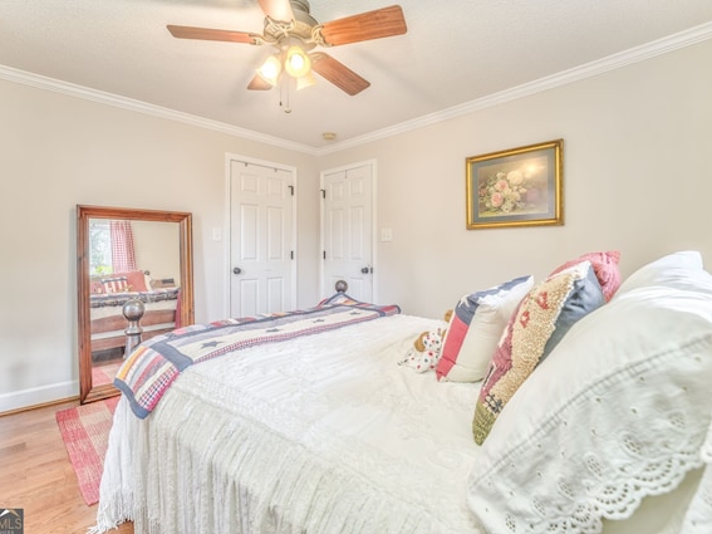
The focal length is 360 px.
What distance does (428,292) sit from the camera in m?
3.44

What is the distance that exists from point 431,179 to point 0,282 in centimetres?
350

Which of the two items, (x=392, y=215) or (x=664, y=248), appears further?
(x=392, y=215)

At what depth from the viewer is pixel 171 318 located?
3.18m

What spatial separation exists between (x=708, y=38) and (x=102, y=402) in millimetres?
4678

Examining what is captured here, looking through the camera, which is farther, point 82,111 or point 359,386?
point 82,111

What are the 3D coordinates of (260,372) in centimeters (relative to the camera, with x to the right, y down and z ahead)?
(-34, 37, 126)

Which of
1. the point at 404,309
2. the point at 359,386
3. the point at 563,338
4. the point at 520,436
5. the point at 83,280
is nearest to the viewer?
the point at 520,436

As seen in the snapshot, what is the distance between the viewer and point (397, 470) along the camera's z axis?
2.42 feet

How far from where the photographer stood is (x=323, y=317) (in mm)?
2191

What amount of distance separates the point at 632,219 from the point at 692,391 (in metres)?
2.48

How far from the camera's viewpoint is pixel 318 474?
2.60ft

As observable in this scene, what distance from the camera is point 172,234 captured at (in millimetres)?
3206

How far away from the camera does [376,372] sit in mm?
1293

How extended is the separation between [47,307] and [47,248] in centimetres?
45

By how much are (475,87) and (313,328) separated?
2.27 metres

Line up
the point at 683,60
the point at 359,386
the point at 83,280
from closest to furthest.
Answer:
the point at 359,386 < the point at 683,60 < the point at 83,280

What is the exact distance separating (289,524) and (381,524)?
0.26 metres

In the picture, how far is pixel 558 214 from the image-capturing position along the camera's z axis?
8.82 ft

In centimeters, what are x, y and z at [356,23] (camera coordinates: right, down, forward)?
(0, -107, 158)

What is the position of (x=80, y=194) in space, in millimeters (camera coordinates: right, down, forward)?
(-2177, -575, 2761)

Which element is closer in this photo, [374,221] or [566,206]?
[566,206]

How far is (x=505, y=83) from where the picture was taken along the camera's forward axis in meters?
2.77
